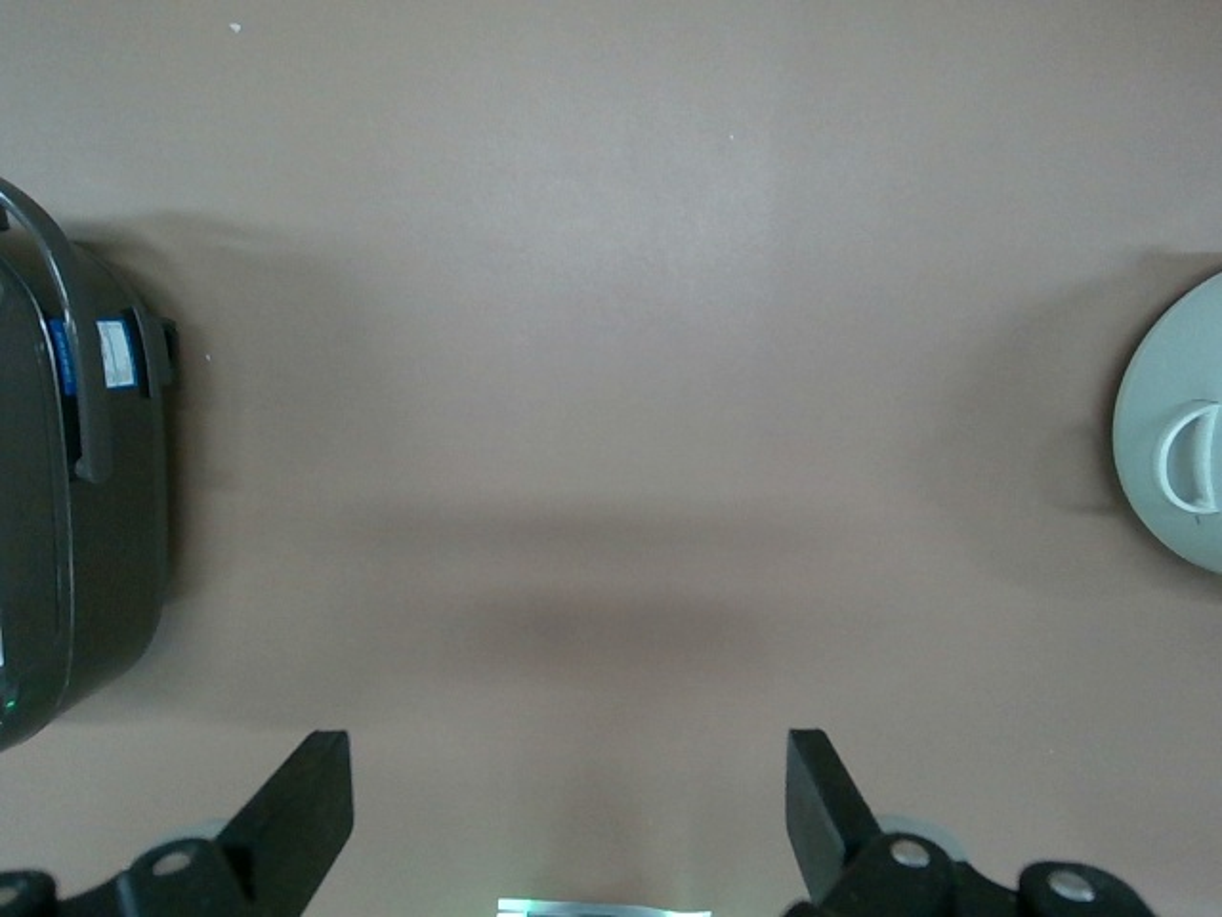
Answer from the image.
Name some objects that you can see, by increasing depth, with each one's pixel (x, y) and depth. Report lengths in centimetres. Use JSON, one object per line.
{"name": "black plastic case", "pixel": [84, 365], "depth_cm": 44.0}
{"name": "light blue round lid", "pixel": [1167, 449], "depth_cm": 50.6}

